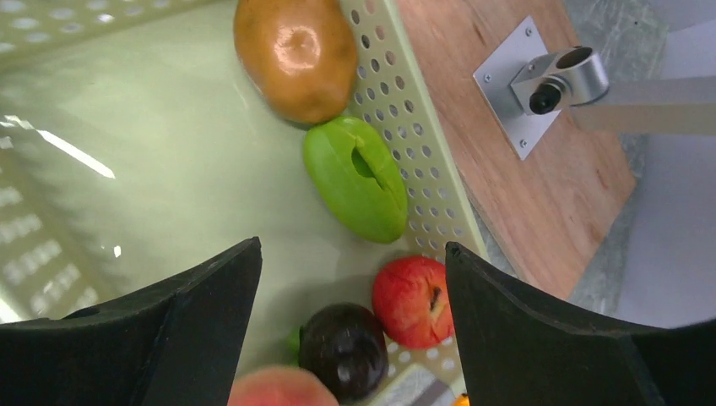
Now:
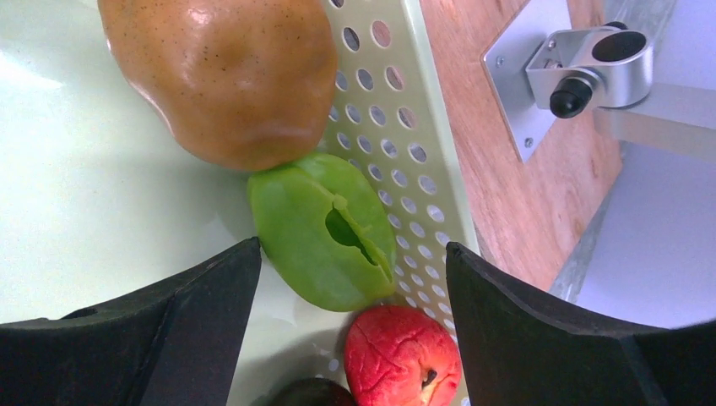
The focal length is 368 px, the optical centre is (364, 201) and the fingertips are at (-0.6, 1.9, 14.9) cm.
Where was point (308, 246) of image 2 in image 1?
[340, 178]
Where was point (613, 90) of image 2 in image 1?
[576, 89]
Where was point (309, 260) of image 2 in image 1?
[342, 188]
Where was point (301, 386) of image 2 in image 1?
[332, 307]
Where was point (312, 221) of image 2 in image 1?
[343, 156]
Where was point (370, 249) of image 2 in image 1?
[383, 180]
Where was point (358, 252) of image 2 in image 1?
[374, 182]
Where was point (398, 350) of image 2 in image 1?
[410, 270]
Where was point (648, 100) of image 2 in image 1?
[607, 95]
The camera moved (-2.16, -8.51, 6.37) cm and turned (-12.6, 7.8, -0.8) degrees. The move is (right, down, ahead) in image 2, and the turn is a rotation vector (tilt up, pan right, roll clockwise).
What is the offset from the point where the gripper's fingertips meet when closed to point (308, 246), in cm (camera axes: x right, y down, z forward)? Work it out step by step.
Match in image 1: (340, 178)
Lens distortion: small
With the camera's turn undone = (340, 178) rotated by (12.6, -7.8, 0.8) degrees = (288, 92)
Shift in y = 92 - 246 = -154 px
Pixels from centre = 92 - 201 = -109 px
Depth = (focal length × move down - pixels from centre × move ahead) / shift = (368 × (-8.51) - (-109) × 6.37) / (-154) = (-3131.68 - (-694.33)) / (-154) = -2437.35 / (-154) = 15.8 cm
Right of the camera = (x - centre x) × depth / focal length = (308 - 364) × 15.8 / 368 = -2.4 cm
Down from the camera = (y - centre y) × depth / focal length = (246 - 201) × 15.8 / 368 = 1.9 cm
Offset = (right, down, depth) - fingertips = (-2.4, 1.9, 15.8) - (-0.6, 1.9, 14.9) = (-1.8, 0.0, 0.9) cm
Between the fingers? yes
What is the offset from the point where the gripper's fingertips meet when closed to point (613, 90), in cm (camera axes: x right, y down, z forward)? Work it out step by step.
Match in image 1: (576, 89)
Lens distortion: small
With the camera's turn undone = (576, 89) rotated by (12.6, -7.8, 0.8) degrees = (532, 7)
Shift in y = 7 - 90 = -83 px
Pixels from centre = 7 - 201 = -194 px
Depth = (focal length × move down - pixels from centre × move ahead) / shift = (368 × (-8.51) - (-194) × 6.37) / (-83) = (-3131.68 - (-1235.78)) / (-83) = -1895.9 / (-83) = 22.8 cm
Right of the camera ≈ 15.6 cm
Down from the camera ≈ -7.0 cm
Offset = (right, down, depth) - fingertips = (15.6, -7.0, 22.8) - (-0.6, 1.9, 14.9) = (16.2, -8.9, 7.9) cm
Between the fingers? no
